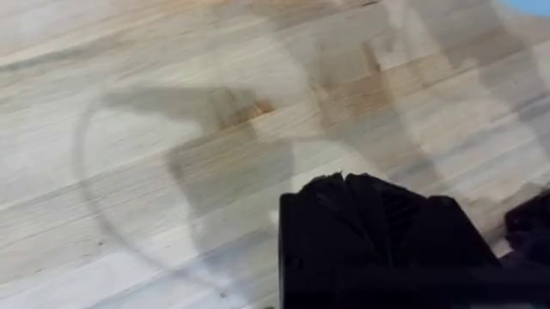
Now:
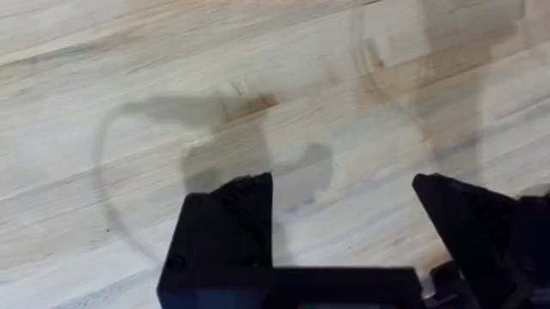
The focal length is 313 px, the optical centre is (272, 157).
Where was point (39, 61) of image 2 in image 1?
[22, 68]
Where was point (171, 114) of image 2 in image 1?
[164, 122]
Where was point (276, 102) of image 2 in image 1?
[272, 108]
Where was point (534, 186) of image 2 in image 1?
[527, 188]
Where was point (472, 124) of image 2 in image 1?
[467, 127]
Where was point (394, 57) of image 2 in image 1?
[390, 61]
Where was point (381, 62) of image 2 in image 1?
[377, 65]
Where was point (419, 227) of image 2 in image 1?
hidden
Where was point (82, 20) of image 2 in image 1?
[66, 23]
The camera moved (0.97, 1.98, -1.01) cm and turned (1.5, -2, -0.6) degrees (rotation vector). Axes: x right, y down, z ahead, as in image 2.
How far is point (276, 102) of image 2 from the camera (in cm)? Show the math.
Same point in image 1: (272, 108)
Lens distortion: small
With the camera's turn undone = (272, 108) rotated by (-1.5, 2, 0.6) degrees = (283, 116)
Disparity in y = 116 - 102 = 14 px
Pixels from centre = 116 - 157 = -41 px
Depth = (focal length · move down - pixels from centre · move ahead) / disparity = (313 · 1.98 - (-41) · (-1.01)) / 14 = (619.74 - 41.41) / 14 = 578.33 / 14 = 41.3 cm
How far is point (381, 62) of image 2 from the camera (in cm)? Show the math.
Same point in image 1: (377, 65)
Lens distortion: small
With the camera's turn undone = (377, 65) rotated by (-1.5, 2, 0.6) degrees = (389, 74)
Disparity in y = 74 - 62 = 12 px
Pixels from centre = 74 - 157 = -83 px
Depth = (focal length · move down - pixels from centre · move ahead) / disparity = (313 · 1.98 - (-83) · (-1.01)) / 12 = (619.74 - 83.83) / 12 = 535.91 / 12 = 44.7 cm
